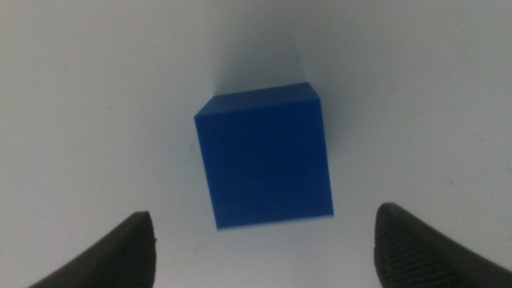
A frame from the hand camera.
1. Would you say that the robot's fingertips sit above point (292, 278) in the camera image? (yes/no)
Yes.
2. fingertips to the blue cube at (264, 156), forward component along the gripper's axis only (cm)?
3.3 cm or so.
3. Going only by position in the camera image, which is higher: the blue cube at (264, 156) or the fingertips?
In the camera image, the blue cube at (264, 156) appears higher than the fingertips.
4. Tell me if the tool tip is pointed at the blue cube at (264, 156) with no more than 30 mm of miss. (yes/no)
yes
